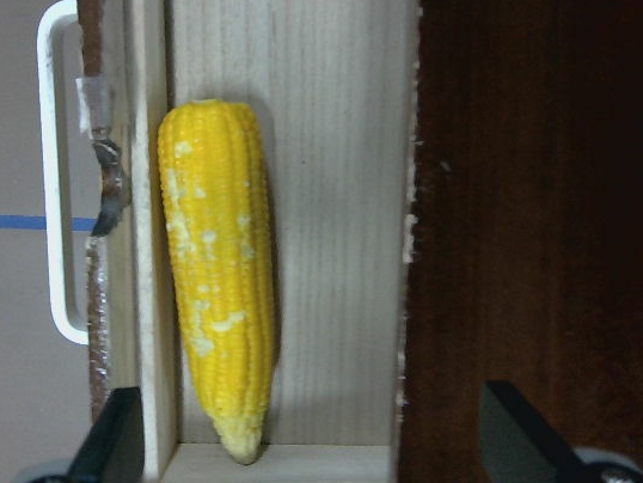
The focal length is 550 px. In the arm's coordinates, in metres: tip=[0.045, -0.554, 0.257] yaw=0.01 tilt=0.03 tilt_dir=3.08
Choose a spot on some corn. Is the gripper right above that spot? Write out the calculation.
Corn: pixel (210, 151)
Spot straight below the gripper: (294, 280)
Offset right in the picture ≈ -0.038 m
Offset up in the picture ≈ 0.069 m
Picture right, in the arm's axes = (cos(yaw), sin(yaw)) = (cos(0.01), sin(0.01)) = (1.000, 0.010)
Picture up, in the arm's axes = (-sin(yaw), cos(yaw)) = (-0.010, 1.000)
Move = offset right * picture right + offset up * picture up = -0.038 * (1.000, 0.010) + 0.069 * (-0.010, 1.000) = (-0.039, 0.069) m
Goal = tip + move = (0.045, -0.554) + (-0.039, 0.069) = (0.006, -0.485) m
Length of the move = sqrt((-0.039)^2 + 0.069^2) = 0.079 m
Lined up (within 0.02 m)? 0.079 >= 0.02, so no
